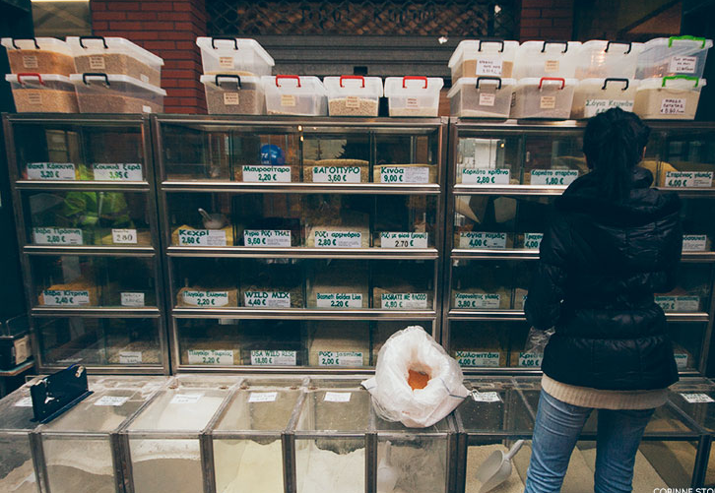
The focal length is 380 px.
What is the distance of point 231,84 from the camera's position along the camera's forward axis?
221 centimetres

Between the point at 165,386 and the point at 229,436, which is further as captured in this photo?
the point at 165,386

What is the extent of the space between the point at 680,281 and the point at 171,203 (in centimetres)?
339

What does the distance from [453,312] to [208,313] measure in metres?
1.56

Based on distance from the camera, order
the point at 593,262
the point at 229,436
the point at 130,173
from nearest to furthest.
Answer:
the point at 593,262 → the point at 229,436 → the point at 130,173

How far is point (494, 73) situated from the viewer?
7.04 ft

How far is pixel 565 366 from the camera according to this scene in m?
1.60

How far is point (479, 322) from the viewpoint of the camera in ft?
8.78

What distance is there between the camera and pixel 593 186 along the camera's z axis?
150 centimetres

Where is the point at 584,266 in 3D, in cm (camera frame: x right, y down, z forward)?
(91, 8, 152)

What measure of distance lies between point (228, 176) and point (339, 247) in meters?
0.84

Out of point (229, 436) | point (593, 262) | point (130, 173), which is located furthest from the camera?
point (130, 173)

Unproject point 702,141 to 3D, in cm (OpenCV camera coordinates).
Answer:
(218, -67, 239)

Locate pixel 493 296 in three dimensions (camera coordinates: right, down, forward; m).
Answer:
(0.88, 0.32, 2.43)

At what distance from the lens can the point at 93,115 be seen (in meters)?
2.20

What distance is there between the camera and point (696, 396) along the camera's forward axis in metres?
2.33

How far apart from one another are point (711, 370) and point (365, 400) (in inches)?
93.1

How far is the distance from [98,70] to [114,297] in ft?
4.72

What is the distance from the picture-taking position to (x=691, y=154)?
244 centimetres

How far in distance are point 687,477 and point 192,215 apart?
326cm

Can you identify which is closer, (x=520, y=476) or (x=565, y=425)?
(x=565, y=425)

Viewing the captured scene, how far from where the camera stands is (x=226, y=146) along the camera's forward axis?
243 centimetres
